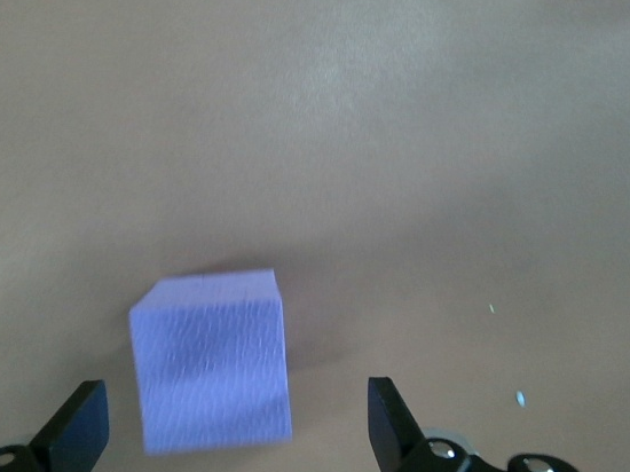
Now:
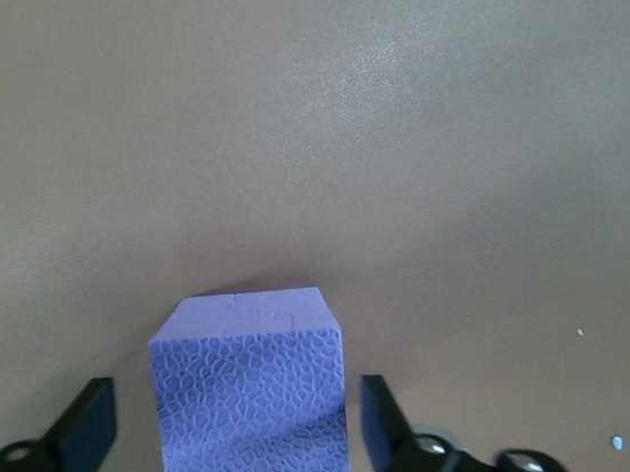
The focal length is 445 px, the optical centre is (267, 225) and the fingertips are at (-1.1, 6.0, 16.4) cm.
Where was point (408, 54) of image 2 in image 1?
[349, 75]
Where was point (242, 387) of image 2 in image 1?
[203, 349]
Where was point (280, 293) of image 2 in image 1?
[241, 275]
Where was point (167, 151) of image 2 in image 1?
[147, 155]
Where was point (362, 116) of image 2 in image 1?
[311, 126]
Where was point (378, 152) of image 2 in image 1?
[324, 158]
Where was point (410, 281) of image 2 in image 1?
[351, 265]
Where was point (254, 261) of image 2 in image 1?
[220, 248]
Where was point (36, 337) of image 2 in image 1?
[32, 313]
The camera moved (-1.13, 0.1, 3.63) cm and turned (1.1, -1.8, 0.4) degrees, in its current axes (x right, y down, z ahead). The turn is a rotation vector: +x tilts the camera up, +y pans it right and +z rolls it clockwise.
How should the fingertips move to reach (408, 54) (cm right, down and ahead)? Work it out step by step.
Same point in image 1: (349, 75)
Lens distortion: small
Corrected for the turn = (349, 75) rotated by (-1.1, 1.8, -0.4) degrees = (362, 83)
Shift in x = 362 - 408 = -46 px
Pixels from centre = 362 - 267 = 95 px
Depth = (focal length * move right - pixels from centre * move ahead) / shift = (445 * (-1.13) - 95 * 3.63) / (-46) = (-502.85 - 344.85) / (-46) = -847.7 / (-46) = 18.4 cm
Right of the camera = (x - centre x) * depth / focal length = (408 - 267) * 18.4 / 445 = 5.8 cm
Down from the camera = (y - centre y) * depth / focal length = (54 - 225) * 18.4 / 445 = -7.1 cm
Offset = (right, down, depth) - fingertips = (5.8, -7.1, 18.4) - (-1.1, 6.0, 16.4) = (6.9, -13.1, 2.0) cm
Is that point where the fingertips would close? no
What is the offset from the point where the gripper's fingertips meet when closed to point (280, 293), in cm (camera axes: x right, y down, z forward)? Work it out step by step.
Same point in image 1: (241, 275)
Lens distortion: small
Corrected for the turn = (241, 275) rotated by (-1.1, 1.8, -0.4) degrees = (255, 284)
Shift in x = 255 - 280 = -25 px
Pixels from centre = 255 - 267 = -12 px
Depth = (focal length * move right - pixels from centre * move ahead) / shift = (445 * (-1.13) - (-12) * 3.63) / (-25) = (-502.85 - (-43.56)) / (-25) = -459.29 / (-25) = 18.4 cm
Right of the camera = (x - centre x) * depth / focal length = (280 - 267) * 18.4 / 445 = 0.5 cm
Down from the camera = (y - centre y) * depth / focal length = (293 - 225) * 18.4 / 445 = 2.8 cm
Offset = (right, down, depth) - fingertips = (0.5, 2.8, 18.4) - (-1.1, 6.0, 16.4) = (1.6, -3.2, 2.0) cm
Is that point where the fingertips would close? no
